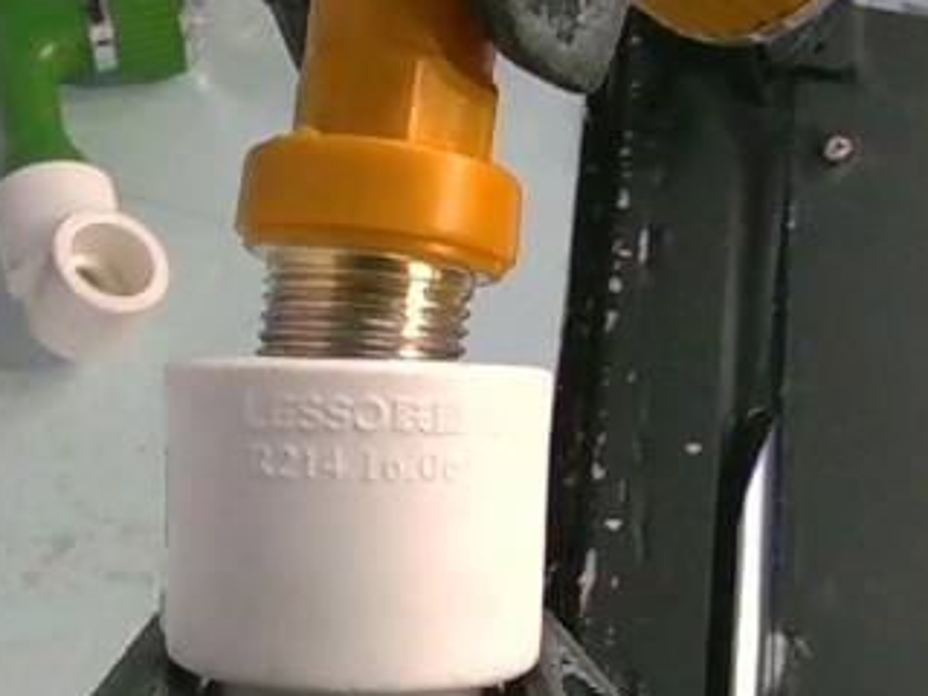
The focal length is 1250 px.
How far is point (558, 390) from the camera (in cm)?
40.5
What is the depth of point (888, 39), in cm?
46.0
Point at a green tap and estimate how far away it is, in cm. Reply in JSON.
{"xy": [100, 30], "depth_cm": 38.9}
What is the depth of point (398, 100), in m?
0.111
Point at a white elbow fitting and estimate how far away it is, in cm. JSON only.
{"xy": [82, 253], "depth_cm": 35.4}
